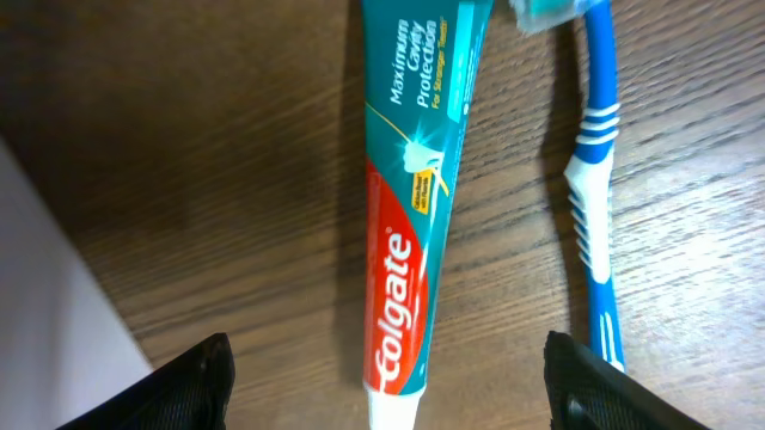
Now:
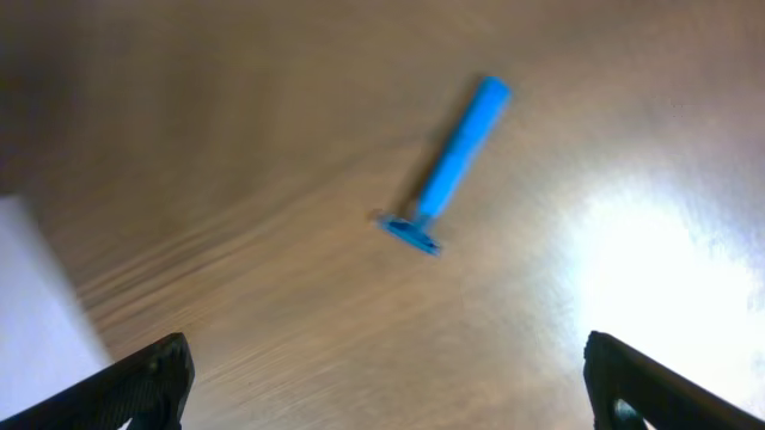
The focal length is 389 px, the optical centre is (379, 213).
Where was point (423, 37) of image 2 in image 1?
out of view
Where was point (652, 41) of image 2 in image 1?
out of view
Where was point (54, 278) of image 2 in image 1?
[82, 282]
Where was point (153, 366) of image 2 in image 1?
on the gripper
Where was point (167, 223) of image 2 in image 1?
[319, 201]
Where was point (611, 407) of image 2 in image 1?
on the gripper
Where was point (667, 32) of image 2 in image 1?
out of view
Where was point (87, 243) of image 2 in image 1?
[147, 222]
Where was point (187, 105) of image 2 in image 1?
out of view
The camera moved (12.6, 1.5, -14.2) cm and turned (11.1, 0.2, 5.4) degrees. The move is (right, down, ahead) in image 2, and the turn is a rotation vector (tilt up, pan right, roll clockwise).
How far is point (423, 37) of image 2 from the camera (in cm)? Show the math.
Match in image 1: out of view, so can't triangulate
Depth ~ 24.1 cm
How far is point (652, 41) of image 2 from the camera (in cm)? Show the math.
Match in image 1: out of view, so can't triangulate
Depth ~ 23.6 cm
